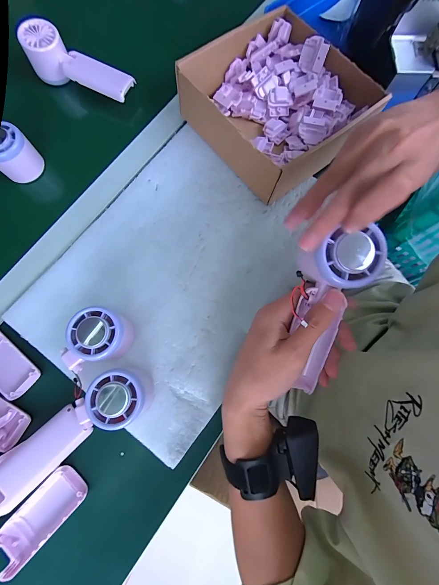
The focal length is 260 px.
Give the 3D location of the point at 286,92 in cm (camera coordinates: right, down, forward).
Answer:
(9.7, -28.9, 38.1)

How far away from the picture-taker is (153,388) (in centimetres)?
30.9

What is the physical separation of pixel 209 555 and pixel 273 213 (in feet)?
2.795

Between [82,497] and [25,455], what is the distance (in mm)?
74

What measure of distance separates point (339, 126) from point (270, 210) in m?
0.145

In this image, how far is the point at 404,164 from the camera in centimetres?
18.4

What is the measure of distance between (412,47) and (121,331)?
0.498 m

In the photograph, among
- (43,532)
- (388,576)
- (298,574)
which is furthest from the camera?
(43,532)

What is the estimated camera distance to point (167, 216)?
36.3cm

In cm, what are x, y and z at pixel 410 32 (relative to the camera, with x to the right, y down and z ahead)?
(23.9, -32.5, 33.1)

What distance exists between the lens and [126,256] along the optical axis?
0.343 m

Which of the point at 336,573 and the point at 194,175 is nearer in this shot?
the point at 336,573

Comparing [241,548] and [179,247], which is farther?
[179,247]

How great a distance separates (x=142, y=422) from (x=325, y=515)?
0.210 metres

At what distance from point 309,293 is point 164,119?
357 millimetres

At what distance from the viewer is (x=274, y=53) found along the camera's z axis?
388 mm

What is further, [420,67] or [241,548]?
[420,67]

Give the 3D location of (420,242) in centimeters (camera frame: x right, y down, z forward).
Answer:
(42.4, -10.6, 55.8)

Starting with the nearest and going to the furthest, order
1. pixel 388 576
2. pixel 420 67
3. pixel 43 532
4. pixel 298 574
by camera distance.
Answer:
1. pixel 388 576
2. pixel 298 574
3. pixel 43 532
4. pixel 420 67

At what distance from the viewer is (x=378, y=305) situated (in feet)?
1.385

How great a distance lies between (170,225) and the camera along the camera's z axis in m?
0.360

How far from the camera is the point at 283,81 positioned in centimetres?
38.9

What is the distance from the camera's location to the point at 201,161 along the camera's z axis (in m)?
0.381
